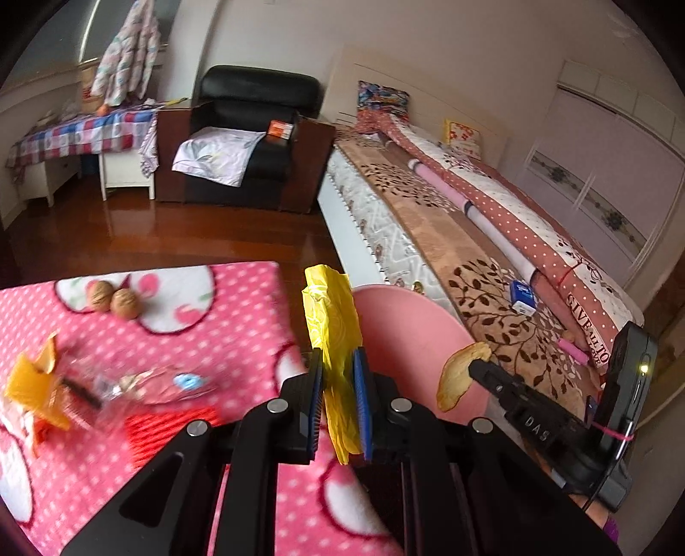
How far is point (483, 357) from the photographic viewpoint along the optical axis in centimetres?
20.6

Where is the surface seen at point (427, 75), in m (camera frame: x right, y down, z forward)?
(0.652, -1.617, 1.414)

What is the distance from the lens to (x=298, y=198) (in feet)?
4.512

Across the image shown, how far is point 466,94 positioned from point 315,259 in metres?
1.911

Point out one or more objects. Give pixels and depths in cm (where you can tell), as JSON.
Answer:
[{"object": "pink table cover", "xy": [246, 385], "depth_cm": 23.1}, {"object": "peel", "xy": [460, 374], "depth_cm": 20.9}, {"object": "blue box", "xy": [523, 295], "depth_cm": 45.1}, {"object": "yellow wrapper", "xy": [332, 316], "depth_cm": 12.2}, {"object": "black armchair", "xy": [248, 128], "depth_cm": 130.6}, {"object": "orange wrapper", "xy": [31, 380]}]

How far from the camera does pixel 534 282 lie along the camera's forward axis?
1.759 feet

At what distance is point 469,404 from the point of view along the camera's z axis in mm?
276

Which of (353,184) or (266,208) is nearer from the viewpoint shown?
(353,184)

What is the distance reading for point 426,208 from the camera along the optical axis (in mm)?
722

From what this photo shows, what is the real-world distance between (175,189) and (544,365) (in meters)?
1.616

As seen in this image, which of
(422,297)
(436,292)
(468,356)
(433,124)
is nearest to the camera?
(468,356)

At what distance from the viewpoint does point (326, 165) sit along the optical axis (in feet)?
4.254

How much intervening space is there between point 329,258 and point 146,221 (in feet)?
3.227

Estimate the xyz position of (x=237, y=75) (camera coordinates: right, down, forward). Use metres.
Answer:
(-0.654, -1.368, 1.170)

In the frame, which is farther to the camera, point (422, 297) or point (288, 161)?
point (288, 161)

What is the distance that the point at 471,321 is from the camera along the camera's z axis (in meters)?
0.449

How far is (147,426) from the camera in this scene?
0.513 feet

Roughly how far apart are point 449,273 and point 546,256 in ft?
0.867
